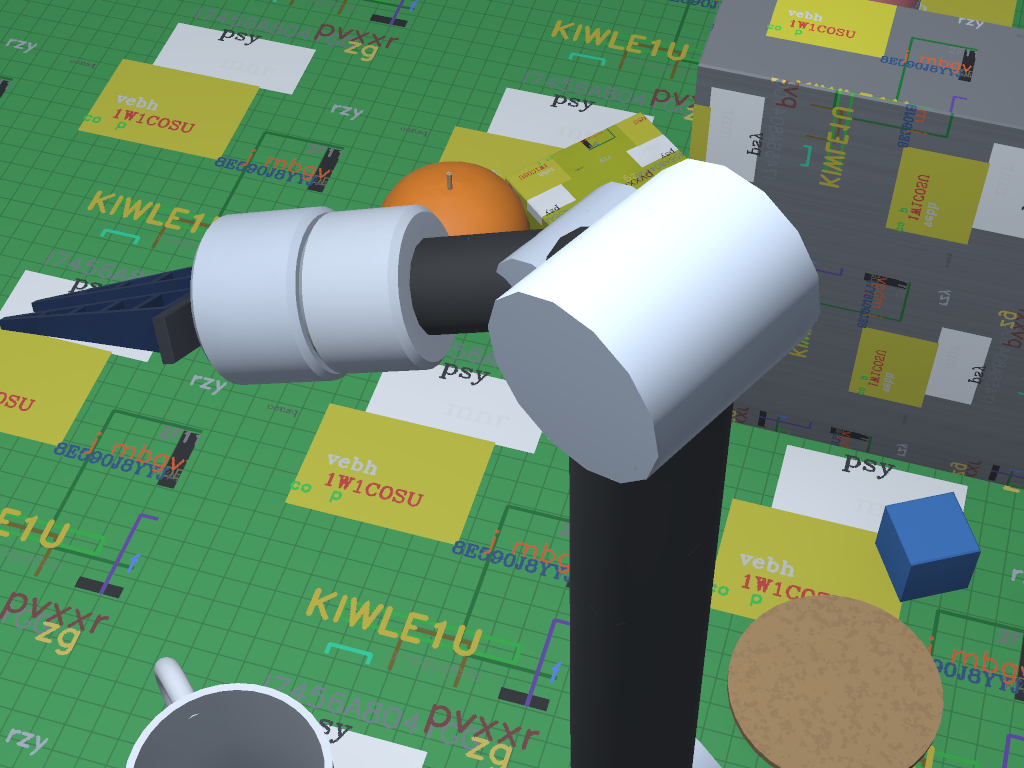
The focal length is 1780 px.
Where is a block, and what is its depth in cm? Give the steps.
Location: (927, 546)
Edge pixels: (918, 499), (938, 593)
Apparent size = sqrt((938 - 918)**2 + (593 - 499)**2) = 96 px
True size ~ 4.4 cm
Distance from the camera = focal length * true size / apparent size = 1780 * 4.4 / 96 = 81.6 cm
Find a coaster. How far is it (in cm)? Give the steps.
Location: (834, 687)
Edge pixels: (727, 681), (940, 681)
Apparent size = 940 - 727 = 213 px
True size ~ 9.3 cm
Distance from the camera = focal length * true size / apparent size = 1780 * 9.3 / 213 = 77.7 cm
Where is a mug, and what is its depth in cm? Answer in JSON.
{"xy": [228, 728], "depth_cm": 72.0}
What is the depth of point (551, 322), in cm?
38.7
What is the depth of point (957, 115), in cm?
68.3
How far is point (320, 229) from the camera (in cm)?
72.2
